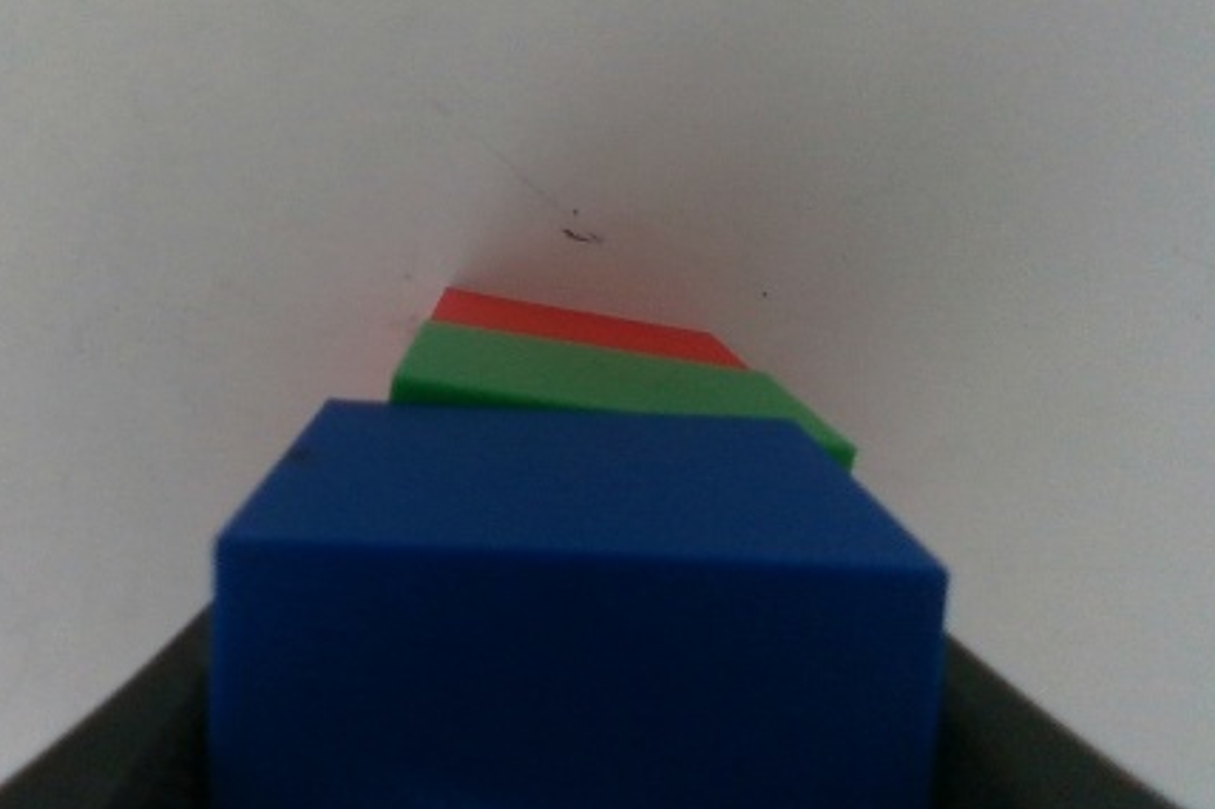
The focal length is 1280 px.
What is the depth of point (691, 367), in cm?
17.3
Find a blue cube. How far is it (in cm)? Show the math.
Location: (583, 614)
Edge pixels: (211, 635), (943, 635)
Size in the image = 943 - 211 = 732 px
Actual size ≈ 5.1 cm
Depth = focal length · actual size / size in the image = 1280 · 5.1 / 732 = 8.9 cm
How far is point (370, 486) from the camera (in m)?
0.102
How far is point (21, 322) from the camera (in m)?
0.233
